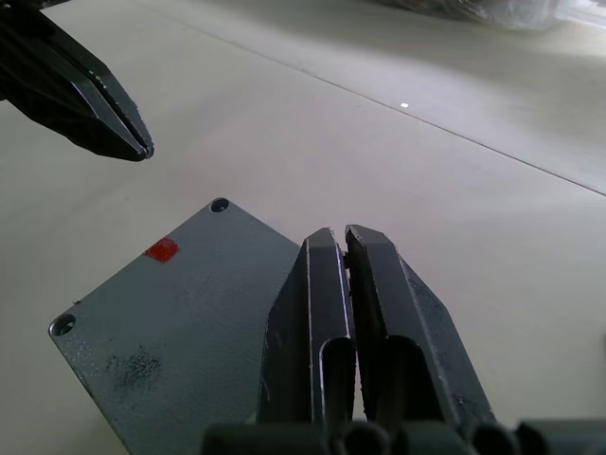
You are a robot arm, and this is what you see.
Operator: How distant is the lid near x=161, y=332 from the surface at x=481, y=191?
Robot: around 18.3 cm
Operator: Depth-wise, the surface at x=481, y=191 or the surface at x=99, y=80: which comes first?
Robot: the surface at x=99, y=80
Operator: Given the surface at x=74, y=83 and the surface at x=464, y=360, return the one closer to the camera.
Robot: the surface at x=464, y=360
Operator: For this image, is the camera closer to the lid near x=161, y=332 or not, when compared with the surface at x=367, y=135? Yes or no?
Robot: yes
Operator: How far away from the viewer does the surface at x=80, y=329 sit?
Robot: around 11.6 cm
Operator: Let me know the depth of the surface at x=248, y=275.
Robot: around 12.1 cm
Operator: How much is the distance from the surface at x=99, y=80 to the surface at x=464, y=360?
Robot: around 14.9 cm
